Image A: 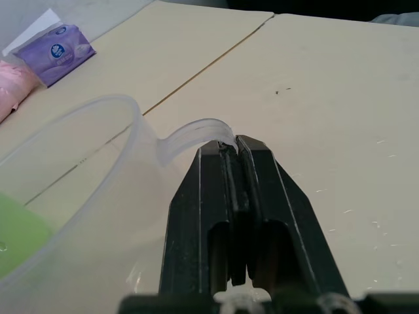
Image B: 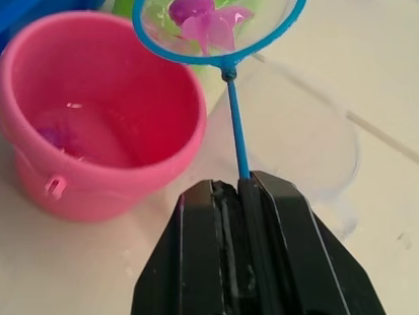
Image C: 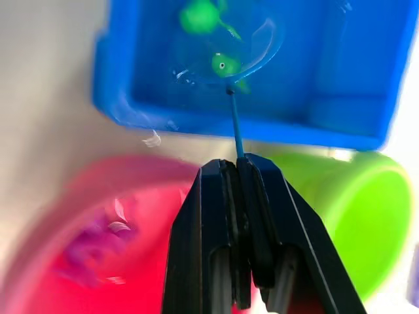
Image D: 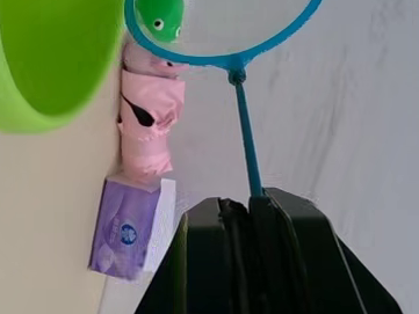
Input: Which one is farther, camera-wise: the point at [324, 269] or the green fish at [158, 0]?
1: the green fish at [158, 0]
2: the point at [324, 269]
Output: 1
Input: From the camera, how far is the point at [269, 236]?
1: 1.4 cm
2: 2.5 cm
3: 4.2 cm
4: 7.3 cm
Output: 4
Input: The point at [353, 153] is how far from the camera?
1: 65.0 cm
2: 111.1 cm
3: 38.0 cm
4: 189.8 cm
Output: 1
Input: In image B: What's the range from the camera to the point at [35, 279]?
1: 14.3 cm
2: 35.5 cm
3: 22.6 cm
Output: 3
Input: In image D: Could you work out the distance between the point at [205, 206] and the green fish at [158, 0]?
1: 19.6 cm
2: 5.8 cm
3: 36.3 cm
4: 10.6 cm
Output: 4
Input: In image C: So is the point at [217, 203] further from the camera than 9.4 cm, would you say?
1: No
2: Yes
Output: 1
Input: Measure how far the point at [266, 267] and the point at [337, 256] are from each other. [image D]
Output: 1.1 cm
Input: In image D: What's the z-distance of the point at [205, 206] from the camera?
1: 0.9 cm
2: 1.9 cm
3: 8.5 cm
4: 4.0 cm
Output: 3
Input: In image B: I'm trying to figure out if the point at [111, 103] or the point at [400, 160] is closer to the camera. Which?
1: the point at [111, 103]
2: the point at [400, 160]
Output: 1
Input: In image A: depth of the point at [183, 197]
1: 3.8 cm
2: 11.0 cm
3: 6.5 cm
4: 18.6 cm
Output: 3
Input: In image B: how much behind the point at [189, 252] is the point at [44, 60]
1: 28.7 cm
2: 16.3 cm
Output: 2
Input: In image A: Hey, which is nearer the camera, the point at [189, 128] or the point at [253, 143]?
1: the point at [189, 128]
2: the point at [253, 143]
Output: 2
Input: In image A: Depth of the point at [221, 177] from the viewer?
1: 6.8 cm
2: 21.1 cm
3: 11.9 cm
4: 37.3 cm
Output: 1
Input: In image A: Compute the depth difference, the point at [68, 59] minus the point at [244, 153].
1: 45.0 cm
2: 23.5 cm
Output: 1
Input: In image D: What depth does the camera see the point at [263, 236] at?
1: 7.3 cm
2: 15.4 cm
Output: 1
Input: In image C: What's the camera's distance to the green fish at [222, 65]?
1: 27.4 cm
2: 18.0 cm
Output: 2
